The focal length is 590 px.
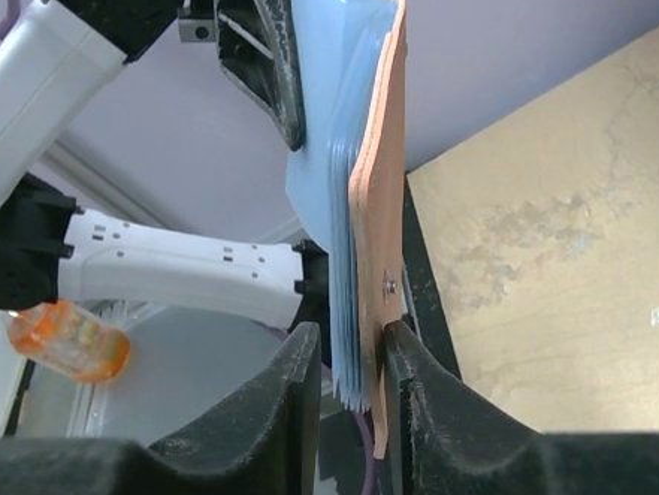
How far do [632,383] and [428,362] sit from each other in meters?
0.42

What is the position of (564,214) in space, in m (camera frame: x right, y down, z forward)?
(0.238, -0.033, 0.585)

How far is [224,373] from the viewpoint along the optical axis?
75.3 cm

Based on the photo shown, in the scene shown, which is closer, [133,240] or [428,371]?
[428,371]

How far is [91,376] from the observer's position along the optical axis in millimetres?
889

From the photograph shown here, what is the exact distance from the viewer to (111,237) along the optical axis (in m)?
0.48

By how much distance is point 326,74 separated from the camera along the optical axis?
0.19 metres

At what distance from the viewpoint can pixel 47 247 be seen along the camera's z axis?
444 mm

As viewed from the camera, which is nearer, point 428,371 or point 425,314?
point 428,371

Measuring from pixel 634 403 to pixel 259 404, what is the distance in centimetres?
44.1

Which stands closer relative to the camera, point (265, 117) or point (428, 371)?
point (428, 371)

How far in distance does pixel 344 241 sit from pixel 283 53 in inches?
4.16

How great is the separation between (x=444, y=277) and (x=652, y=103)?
280mm

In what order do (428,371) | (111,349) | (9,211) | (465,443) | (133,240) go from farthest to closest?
(111,349), (133,240), (9,211), (428,371), (465,443)

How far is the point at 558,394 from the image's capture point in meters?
0.48

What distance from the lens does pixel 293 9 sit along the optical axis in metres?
0.21

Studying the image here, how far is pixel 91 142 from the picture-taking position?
0.76 metres

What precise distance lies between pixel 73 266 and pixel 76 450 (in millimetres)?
461

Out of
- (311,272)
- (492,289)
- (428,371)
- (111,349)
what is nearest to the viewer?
(428,371)

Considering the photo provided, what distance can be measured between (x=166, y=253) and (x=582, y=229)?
0.39 metres

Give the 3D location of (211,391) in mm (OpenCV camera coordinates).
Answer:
(-150, 183, 749)

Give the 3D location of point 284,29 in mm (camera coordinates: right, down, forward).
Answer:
(-16, -79, 216)

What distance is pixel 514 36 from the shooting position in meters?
0.68
